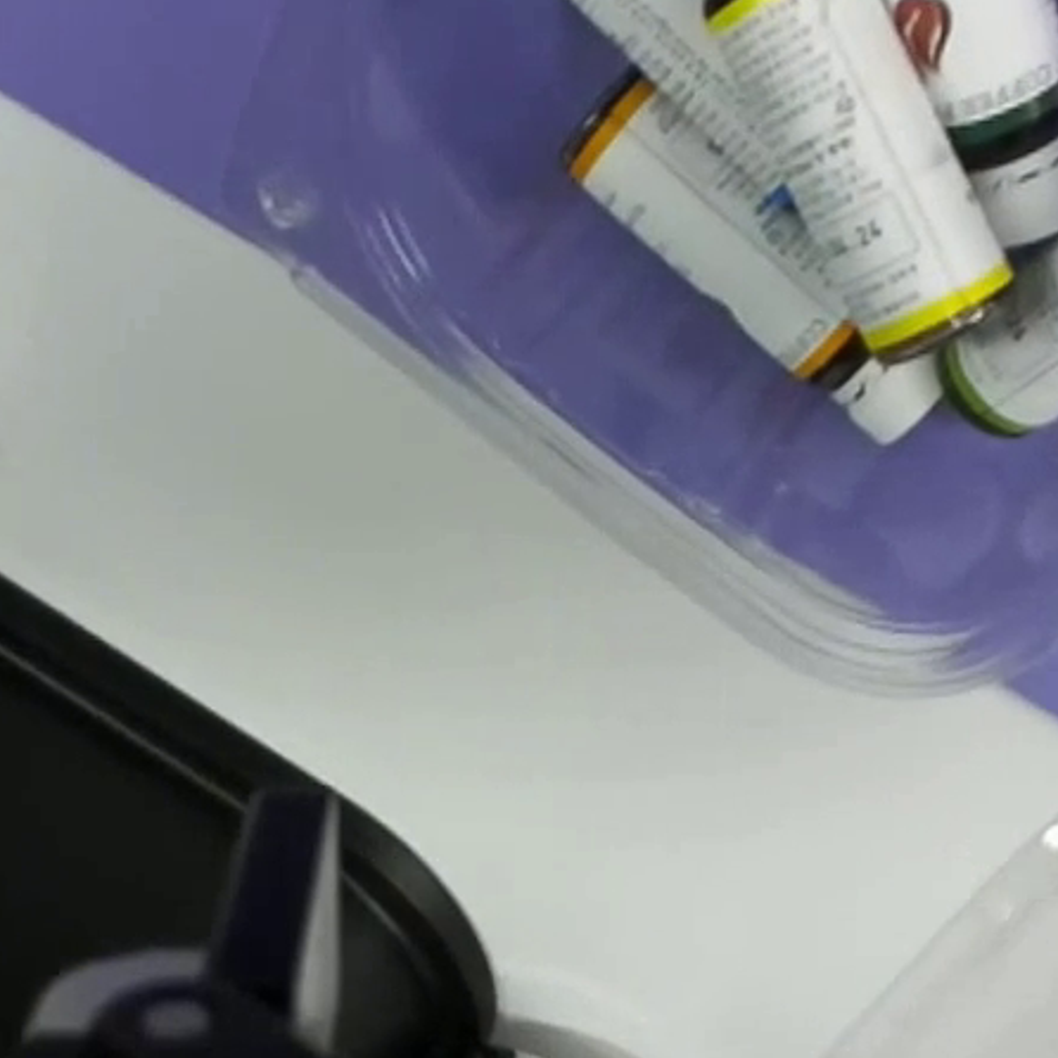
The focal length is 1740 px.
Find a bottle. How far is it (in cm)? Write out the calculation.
Pixel: (798, 15)
Endpoints: (761, 130), (909, 59)
Size in the image = sqrt((909 - 761)^2 + (130 - 59)^2) = 164 px
Physical size ≈ 2.3 cm
Depth = focal length * physical size / size in the image = 1740 * 2.3 / 164 = 24.4 cm
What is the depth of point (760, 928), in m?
0.454
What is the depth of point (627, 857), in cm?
46.1
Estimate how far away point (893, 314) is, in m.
0.264
